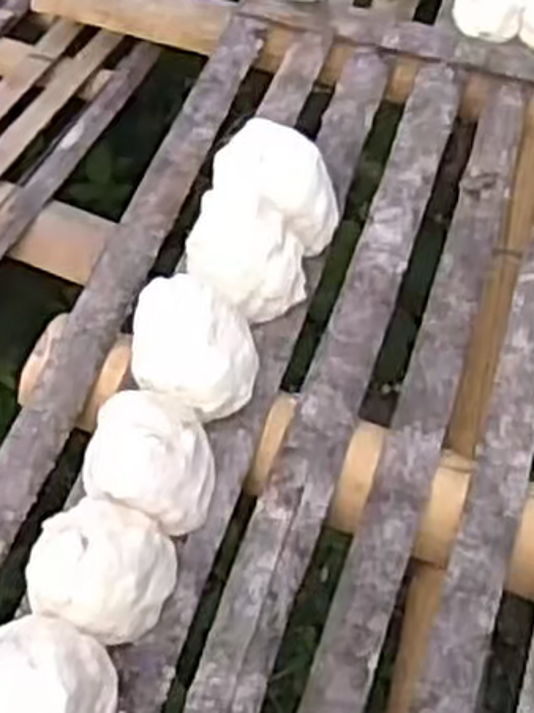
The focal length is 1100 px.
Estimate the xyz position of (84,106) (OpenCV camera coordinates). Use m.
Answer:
(-0.193, -0.265, 1.143)

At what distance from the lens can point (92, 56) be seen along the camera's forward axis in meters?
1.199

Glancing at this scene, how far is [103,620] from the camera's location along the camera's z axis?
0.713m

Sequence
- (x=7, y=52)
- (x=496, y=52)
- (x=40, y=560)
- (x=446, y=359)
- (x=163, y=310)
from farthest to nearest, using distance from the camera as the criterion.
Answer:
(x=7, y=52) > (x=496, y=52) > (x=446, y=359) > (x=163, y=310) > (x=40, y=560)

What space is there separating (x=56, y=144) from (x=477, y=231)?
433 mm

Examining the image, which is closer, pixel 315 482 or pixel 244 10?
pixel 315 482

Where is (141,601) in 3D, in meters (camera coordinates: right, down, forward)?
(-0.082, 0.158, 0.727)

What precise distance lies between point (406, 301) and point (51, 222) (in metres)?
0.349

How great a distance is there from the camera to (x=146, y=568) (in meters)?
0.728

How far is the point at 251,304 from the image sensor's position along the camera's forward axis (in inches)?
34.16

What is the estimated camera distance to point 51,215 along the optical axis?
41.19 inches

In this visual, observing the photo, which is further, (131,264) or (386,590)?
(131,264)

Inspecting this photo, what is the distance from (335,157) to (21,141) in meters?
0.331

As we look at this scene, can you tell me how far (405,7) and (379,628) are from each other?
65.7 centimetres

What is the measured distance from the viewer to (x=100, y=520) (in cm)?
71.8

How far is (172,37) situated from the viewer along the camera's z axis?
1141 millimetres

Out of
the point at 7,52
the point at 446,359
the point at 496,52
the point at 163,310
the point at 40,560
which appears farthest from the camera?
the point at 7,52

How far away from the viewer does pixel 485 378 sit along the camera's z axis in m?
0.924

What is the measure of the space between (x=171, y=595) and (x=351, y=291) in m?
0.303

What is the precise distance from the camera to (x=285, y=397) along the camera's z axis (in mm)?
874

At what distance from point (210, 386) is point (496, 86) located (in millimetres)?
456

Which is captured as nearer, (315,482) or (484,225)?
(315,482)

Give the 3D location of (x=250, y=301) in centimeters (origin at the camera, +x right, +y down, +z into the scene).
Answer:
(-1.3, -4.4, 86.6)
